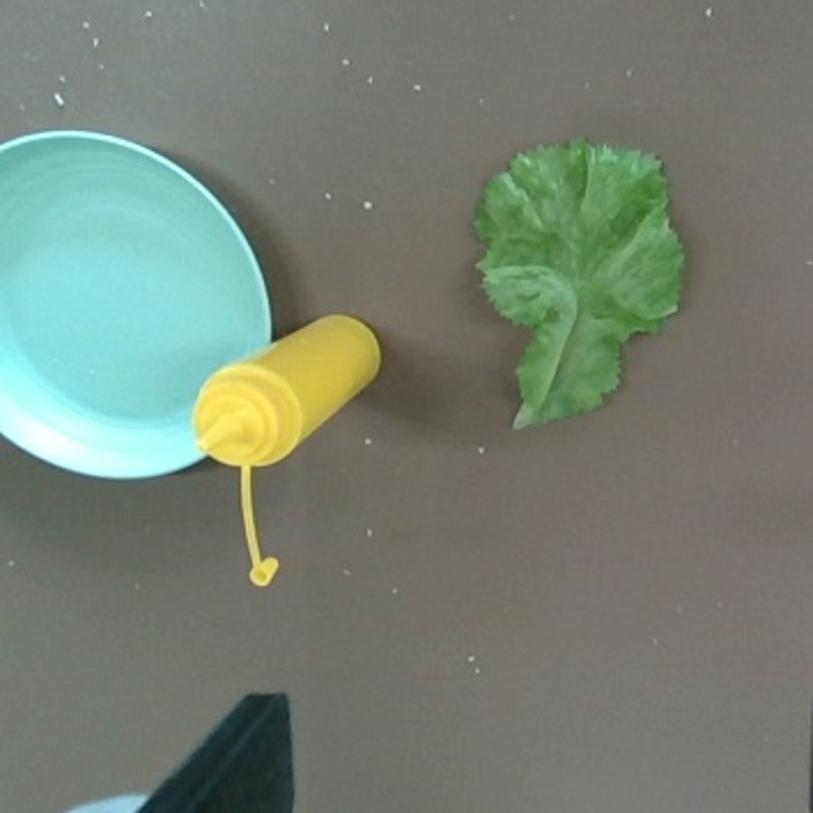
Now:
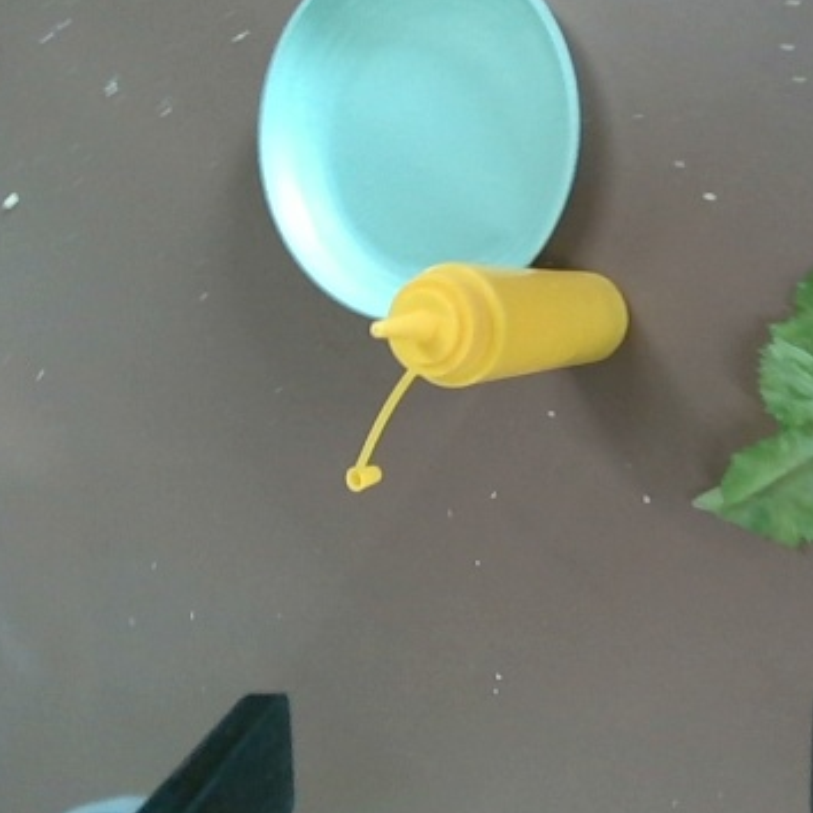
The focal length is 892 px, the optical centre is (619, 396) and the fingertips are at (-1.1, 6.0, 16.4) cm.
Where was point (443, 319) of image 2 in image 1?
[243, 412]
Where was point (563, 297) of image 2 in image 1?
[316, 344]
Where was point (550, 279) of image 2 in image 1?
[295, 338]
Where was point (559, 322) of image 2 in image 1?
[327, 364]
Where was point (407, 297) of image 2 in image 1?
[204, 415]
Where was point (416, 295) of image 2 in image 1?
[210, 408]
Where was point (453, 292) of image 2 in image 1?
[236, 388]
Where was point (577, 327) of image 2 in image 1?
[342, 359]
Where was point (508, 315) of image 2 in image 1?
[288, 380]
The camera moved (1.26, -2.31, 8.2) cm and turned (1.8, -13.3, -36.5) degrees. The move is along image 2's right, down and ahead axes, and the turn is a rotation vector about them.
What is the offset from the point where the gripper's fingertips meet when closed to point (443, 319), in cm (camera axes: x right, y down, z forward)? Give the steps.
Same point in image 1: (243, 412)
Lens distortion: small
Without the rotation = (243, 412) rotated by (-1.8, 13.3, 36.5) degrees = (507, 286)
Shift in x = 507 − 443 = 64 px
Pixels from centre = 507 − 619 = -112 px
Depth = (focal length × move right − pixels from centre × move ahead) ÷ shift = (892 × 1.26 − (-112) × 8.2) ÷ 64 = (1123.92 − (-918.4)) ÷ 64 = 2042.32 ÷ 64 = 31.9 cm
Right of the camera = (x − centre x) × depth ÷ focal length = (443 − 619) × 31.9 ÷ 892 = -6.3 cm
Down from the camera = (y − centre y) × depth ÷ focal length = (319 − 396) × 31.9 ÷ 892 = -2.8 cm
Offset = (right, down, depth) − fingertips = (-6.3, -2.8, 31.9) − (-1.1, 6.0, 16.4) = (-5.2, -8.8, 15.5) cm
Between the fingers? no
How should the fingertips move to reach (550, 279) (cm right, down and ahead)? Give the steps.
Same point in image 1: (295, 338)
Lens distortion: small
Without the rotation = (295, 338) rotated by (-1.8, 13.3, 36.5) degrees = (586, 256)
Shift in x = 586 − 550 = 36 px
Pixels from centre = 586 − 619 = -33 px
Depth = (focal length × move right − pixels from centre × move ahead) ÷ shift = (892 × 1.26 − (-33) × 8.2) ÷ 36 = (1123.92 − (-270.6)) ÷ 36 = 1394.52 ÷ 36 = 38.7 cm
Right of the camera = (x − centre x) × depth ÷ focal length = (550 − 619) × 38.7 ÷ 892 = -3.0 cm
Down from the camera = (y − centre y) × depth ÷ focal length = (279 − 396) × 38.7 ÷ 892 = -5.1 cm
Offset = (right, down, depth) − fingertips = (-3.0, -5.1, 38.7) − (-1.1, 6.0, 16.4) = (-1.9, -11.1, 22.3) cm
Between the fingers? no
